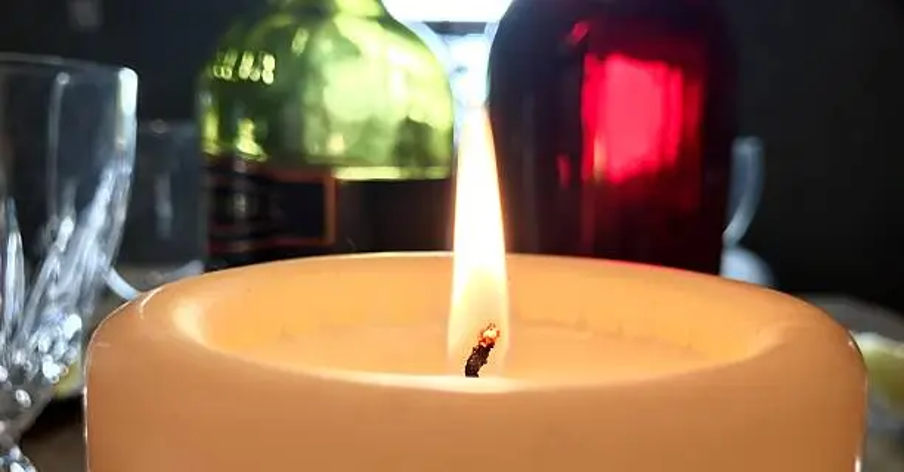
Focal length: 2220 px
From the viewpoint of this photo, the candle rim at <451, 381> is 19 centimeters away.
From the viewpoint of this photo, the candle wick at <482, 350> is 23 centimeters away.
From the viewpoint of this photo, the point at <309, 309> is 24 centimeters away.
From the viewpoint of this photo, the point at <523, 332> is 25 centimeters away.
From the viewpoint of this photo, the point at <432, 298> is 25 centimeters away.
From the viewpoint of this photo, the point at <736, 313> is 23 centimeters away.
